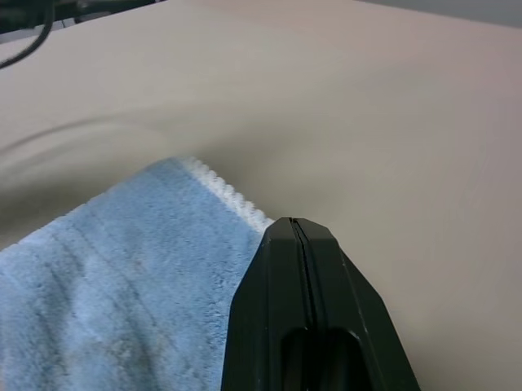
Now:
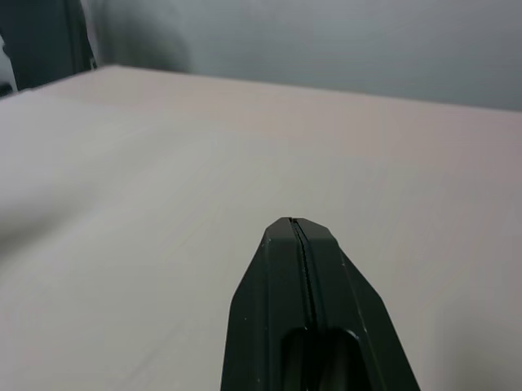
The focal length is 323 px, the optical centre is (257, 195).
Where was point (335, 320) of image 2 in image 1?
on the gripper
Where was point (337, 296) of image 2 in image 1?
on the gripper
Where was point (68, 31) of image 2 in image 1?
out of view
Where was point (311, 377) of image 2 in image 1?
on the gripper
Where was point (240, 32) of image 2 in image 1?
out of view
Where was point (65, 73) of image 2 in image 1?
out of view
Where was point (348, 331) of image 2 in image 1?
on the gripper
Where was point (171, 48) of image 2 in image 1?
out of view
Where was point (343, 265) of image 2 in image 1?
on the gripper
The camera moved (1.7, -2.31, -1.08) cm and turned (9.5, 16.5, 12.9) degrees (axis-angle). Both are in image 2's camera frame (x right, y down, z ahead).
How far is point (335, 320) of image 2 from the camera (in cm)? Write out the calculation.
Same point in image 1: it moves with the camera, so can't triangulate
Depth ≈ 5.9 cm
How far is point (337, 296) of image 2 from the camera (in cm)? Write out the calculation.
Same point in image 1: it moves with the camera, so can't triangulate
Depth ≈ 6.3 cm
